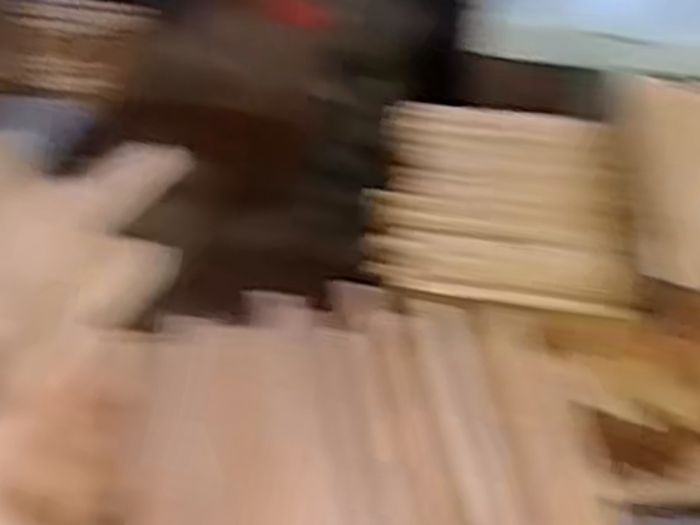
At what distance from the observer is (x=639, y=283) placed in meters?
0.908

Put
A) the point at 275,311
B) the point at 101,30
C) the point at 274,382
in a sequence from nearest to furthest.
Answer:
the point at 274,382
the point at 275,311
the point at 101,30

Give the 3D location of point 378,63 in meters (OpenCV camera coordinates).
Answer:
(0.070, -0.484, 2.398)

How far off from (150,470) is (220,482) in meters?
0.049

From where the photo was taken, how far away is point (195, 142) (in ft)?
7.693

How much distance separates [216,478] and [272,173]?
5.923 ft

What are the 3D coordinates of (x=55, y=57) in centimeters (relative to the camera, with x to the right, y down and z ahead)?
(-64.1, -44.6, 219.8)

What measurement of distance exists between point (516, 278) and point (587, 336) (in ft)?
0.290

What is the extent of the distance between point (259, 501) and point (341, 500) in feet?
0.188

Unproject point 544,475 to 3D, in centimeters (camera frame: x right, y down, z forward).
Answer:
(15.1, 16.5, 73.9)

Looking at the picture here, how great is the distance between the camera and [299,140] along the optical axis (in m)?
2.440

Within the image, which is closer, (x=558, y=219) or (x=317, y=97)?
(x=558, y=219)

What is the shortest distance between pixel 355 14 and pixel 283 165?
0.406 m

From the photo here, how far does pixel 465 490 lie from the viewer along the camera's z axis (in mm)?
704

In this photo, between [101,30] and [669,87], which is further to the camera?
[101,30]

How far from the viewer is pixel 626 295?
0.905 m

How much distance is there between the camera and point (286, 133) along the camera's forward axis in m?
2.420

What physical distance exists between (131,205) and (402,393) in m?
0.276

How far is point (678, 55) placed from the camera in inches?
53.96

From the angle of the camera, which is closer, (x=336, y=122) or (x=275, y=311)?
(x=275, y=311)

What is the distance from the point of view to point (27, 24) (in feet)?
6.978

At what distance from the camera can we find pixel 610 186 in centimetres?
104.4

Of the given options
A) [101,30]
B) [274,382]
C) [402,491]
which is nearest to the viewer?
[402,491]
